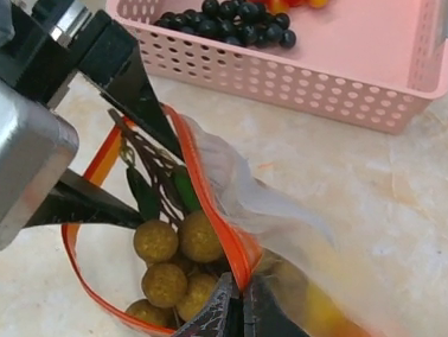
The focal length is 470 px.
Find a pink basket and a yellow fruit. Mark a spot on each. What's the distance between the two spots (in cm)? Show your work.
Pink basket: at (371, 58), depth ≈ 48.0 cm
Yellow fruit: at (155, 239), depth ≈ 23.2 cm
Offset across the image ≈ 24.5 cm
Depth offset = 48.0 - 23.2 = 24.8 cm
Distance = √(offset across the image² + depth offset²) = √(24.5² + 24.8²) = 34.9 cm
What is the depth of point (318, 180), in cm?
44.0
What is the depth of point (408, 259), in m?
0.42
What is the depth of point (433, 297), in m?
0.41
